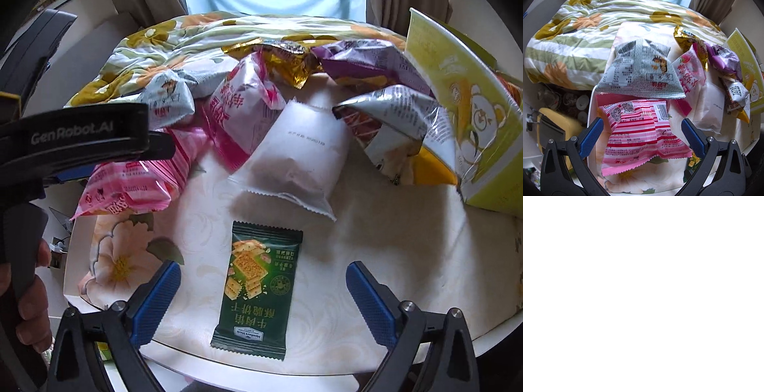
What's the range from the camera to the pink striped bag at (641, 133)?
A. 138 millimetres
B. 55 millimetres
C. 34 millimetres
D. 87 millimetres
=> D
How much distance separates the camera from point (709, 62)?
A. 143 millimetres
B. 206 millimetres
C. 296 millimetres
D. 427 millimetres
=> B
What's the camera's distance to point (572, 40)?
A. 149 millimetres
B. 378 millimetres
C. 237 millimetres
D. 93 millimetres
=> B
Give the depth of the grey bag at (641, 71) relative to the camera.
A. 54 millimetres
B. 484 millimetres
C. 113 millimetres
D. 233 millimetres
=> C
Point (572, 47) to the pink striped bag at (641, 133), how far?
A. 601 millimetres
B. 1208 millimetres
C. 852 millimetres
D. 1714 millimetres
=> A
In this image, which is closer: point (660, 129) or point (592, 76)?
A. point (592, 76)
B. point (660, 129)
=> B
